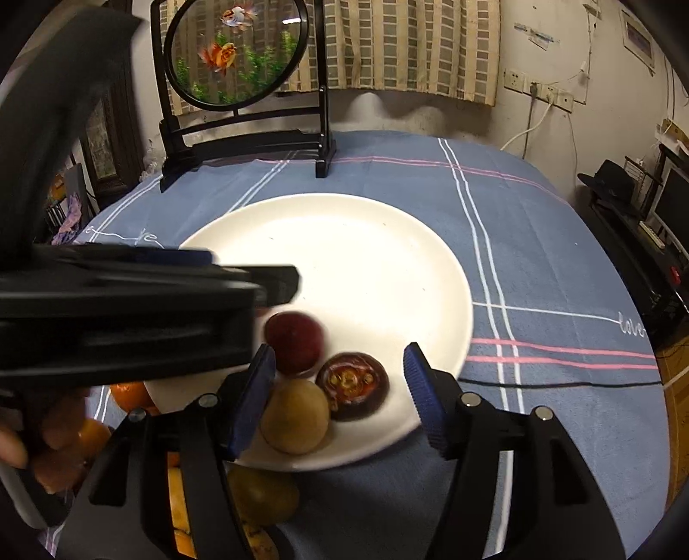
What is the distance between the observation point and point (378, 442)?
0.106 m

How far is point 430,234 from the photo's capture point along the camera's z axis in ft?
0.705

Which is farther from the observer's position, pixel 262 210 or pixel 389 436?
pixel 262 210

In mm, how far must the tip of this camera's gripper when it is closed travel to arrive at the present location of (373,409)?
36

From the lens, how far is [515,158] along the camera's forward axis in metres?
0.446

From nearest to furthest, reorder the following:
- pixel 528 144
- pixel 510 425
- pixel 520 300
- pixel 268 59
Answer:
1. pixel 510 425
2. pixel 520 300
3. pixel 268 59
4. pixel 528 144

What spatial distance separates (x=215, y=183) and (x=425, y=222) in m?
0.344

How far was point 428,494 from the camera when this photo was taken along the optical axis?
10.5 cm

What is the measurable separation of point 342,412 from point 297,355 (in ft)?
0.132

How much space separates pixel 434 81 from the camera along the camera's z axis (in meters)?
0.636

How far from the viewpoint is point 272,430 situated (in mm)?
107

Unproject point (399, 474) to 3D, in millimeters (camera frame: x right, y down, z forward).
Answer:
(32, 107, 116)

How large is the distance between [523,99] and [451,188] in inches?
34.42

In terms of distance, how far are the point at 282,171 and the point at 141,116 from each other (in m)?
1.447

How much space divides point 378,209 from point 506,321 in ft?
0.516

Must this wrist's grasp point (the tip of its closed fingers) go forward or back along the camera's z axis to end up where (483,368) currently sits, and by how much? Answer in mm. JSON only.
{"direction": "forward", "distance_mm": 27}

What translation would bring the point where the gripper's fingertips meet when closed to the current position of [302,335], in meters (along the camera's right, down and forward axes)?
(-0.023, -0.006, 0.018)

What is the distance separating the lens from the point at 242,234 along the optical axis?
259 millimetres

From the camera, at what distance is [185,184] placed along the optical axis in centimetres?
42.2

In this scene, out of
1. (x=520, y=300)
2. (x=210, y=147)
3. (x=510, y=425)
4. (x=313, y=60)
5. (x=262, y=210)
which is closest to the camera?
(x=510, y=425)

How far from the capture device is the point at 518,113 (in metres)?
0.706

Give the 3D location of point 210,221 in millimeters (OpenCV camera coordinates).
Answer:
(-175, -81, 317)

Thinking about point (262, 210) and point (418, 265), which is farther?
point (262, 210)

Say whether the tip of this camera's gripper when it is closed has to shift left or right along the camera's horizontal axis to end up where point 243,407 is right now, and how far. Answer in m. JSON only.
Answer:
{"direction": "left", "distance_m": 0.033}

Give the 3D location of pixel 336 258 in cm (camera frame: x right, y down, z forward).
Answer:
(-0.4, -2.1, 24.0)

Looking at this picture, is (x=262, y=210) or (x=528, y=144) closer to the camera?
(x=262, y=210)

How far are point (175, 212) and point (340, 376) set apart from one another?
363 mm
